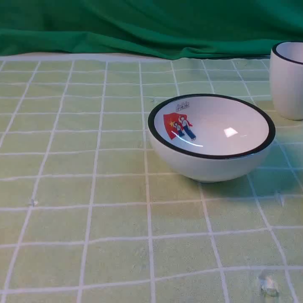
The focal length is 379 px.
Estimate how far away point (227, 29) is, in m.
0.59
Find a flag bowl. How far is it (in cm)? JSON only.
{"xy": [212, 134], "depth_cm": 37.9}
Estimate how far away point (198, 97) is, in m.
0.37
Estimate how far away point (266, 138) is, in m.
0.32
